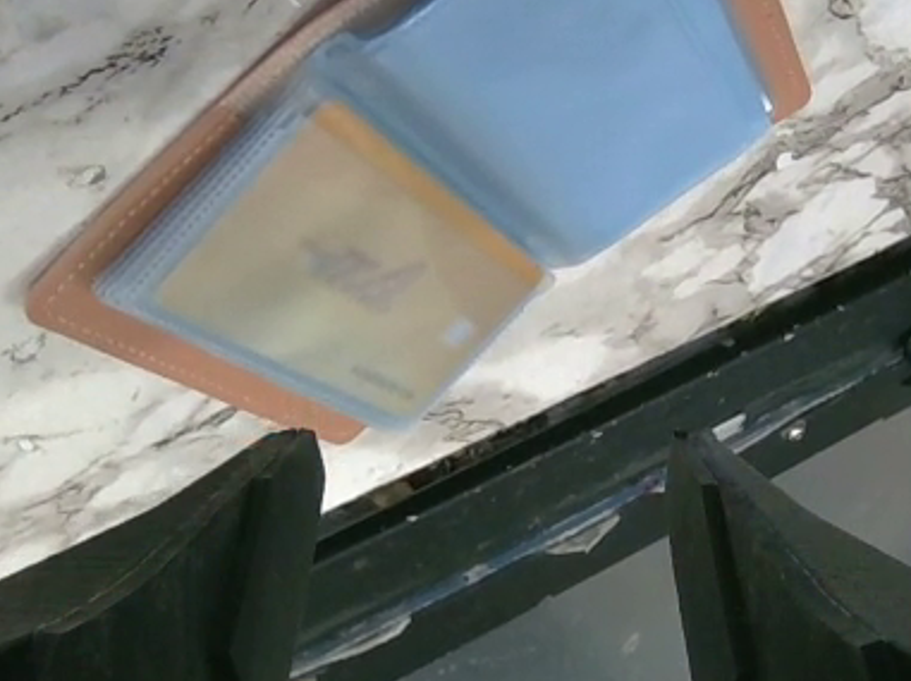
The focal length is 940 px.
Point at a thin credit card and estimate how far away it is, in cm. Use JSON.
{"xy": [343, 271], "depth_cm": 20.6}
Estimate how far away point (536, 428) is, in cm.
33.7
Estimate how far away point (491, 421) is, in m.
0.308
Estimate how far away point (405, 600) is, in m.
0.373
